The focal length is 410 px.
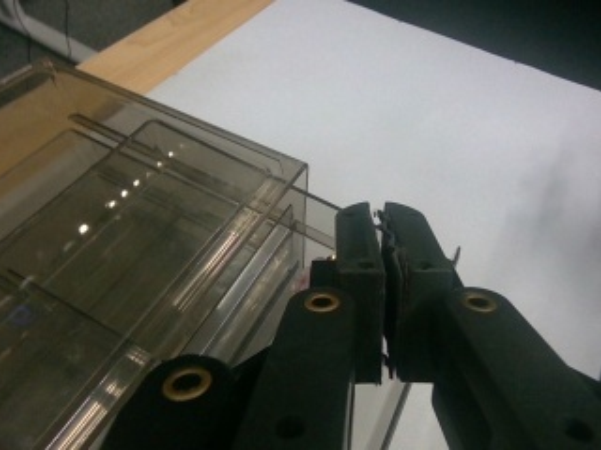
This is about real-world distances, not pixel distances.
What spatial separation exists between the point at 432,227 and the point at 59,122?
0.717ft

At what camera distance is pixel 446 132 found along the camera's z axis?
0.33 metres

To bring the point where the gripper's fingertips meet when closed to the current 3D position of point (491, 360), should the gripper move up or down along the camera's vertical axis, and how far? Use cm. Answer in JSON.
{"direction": "down", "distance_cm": 1.7}

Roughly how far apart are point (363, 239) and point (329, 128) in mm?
247

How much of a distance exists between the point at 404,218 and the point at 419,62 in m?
0.33

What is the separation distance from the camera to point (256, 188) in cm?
15.0

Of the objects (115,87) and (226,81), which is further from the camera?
(226,81)

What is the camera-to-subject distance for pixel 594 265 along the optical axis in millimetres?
253

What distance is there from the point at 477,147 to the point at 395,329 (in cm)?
28.0

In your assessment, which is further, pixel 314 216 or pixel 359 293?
pixel 314 216

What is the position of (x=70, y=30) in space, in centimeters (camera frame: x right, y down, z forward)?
(-78.7, -66.9, 147.2)

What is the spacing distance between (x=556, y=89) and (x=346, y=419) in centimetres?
42.3

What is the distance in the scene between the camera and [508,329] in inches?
2.45

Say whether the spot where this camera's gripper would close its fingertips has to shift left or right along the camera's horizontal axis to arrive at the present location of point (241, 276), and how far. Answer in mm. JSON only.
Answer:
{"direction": "left", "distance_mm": 41}

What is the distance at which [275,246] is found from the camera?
0.17m

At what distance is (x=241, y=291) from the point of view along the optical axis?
15.6 cm

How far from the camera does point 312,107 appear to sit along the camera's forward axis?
337mm

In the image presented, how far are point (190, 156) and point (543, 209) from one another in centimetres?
24.7

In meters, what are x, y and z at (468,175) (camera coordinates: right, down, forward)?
(0.127, -0.038, 0.298)

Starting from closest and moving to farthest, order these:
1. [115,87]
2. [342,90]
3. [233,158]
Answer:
[233,158] → [115,87] → [342,90]

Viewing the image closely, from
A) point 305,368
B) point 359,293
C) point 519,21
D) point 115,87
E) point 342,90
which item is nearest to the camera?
point 305,368

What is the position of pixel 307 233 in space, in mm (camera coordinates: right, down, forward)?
(3, 4, 172)

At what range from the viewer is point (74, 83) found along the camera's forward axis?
185mm

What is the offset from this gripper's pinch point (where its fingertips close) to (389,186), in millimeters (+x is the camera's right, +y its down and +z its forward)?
(44, -30, 180)

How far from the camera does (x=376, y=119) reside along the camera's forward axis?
1.087 feet

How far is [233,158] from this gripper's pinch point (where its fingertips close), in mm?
71

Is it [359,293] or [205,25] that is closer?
[359,293]
